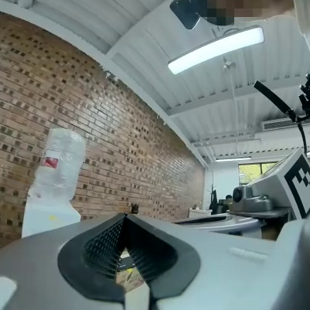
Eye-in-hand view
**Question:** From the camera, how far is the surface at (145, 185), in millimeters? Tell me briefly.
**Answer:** Around 1617 mm.

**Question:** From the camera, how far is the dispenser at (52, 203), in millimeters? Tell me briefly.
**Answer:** Around 416 mm.

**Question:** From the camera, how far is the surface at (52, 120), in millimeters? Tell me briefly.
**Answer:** Around 698 mm.

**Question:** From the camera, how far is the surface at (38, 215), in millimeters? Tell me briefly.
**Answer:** Around 313 mm.

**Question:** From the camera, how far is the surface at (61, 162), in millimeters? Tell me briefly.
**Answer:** Around 473 mm.

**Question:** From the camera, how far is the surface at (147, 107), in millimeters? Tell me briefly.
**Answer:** Around 1844 mm.

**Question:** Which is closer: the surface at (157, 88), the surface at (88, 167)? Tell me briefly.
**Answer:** It looks like the surface at (88, 167) is nearer.

